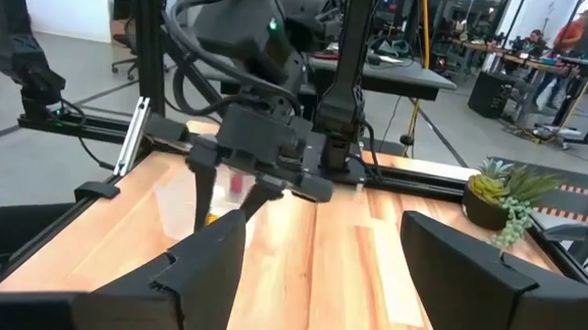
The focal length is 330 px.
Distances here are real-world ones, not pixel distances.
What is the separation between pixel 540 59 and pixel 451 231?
509.3 centimetres

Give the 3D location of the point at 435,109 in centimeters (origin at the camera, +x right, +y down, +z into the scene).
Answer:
(187.4, -73.5, 430.4)

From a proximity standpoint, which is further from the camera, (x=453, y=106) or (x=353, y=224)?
(x=453, y=106)

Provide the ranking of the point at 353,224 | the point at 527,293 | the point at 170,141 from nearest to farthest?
the point at 527,293 → the point at 170,141 → the point at 353,224

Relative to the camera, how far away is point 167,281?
6.0 cm

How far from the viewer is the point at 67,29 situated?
15.376 ft

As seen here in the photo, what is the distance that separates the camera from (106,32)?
15.561 ft

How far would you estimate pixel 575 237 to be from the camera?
0.544m

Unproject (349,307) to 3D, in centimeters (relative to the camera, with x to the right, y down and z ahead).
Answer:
(6.6, 17.1, 39.1)

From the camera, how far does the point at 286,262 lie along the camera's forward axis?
1.451 ft

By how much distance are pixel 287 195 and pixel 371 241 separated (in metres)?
0.167

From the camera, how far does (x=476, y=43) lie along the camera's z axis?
438.7cm

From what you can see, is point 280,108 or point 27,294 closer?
point 27,294

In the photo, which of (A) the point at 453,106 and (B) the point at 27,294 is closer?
(B) the point at 27,294

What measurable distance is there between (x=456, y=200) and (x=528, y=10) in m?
5.037

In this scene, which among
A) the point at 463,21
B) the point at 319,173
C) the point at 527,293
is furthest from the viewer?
the point at 463,21

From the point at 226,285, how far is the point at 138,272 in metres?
0.027

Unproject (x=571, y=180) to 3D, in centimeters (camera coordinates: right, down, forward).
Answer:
(233.6, 13.3, 270.6)

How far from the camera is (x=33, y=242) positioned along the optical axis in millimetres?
406

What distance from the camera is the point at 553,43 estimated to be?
4033 millimetres

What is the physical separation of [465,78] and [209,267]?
222.89 inches

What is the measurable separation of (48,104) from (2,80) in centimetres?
330.2

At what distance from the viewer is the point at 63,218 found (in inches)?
17.93
